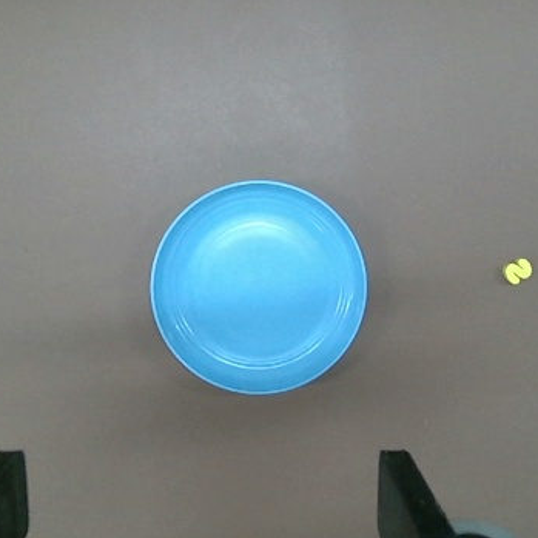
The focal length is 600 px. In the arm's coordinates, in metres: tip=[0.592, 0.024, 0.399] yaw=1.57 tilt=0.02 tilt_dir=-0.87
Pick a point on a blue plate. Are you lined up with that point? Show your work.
Blue plate: pixel (259, 278)
Going straight down, the gripper lands at: (239, 260)
Error right in the image ≈ 0.019 m
Error up in the image ≈ -0.017 m
Image right, in the arm's axes = (cos(yaw), sin(yaw)) = (cos(1.57), sin(1.57)) = (0.001, 1.000)
Image up, in the arm's axes = (-sin(yaw), cos(yaw)) = (-1.000, 0.001)
Move = error right × image right + error up × image up = 0.019 × (0.001, 1.000) + (-0.017) × (-1.000, 0.001) = (0.017, 0.019) m
Target = tip + move = (0.592, 0.024) + (0.017, 0.019) = (0.609, 0.043) m
Distance to move = √(0.017² + 0.019²) = 0.025 m
Lined up (within 0.02 m)? 0.025 ≥ 0.02, so no
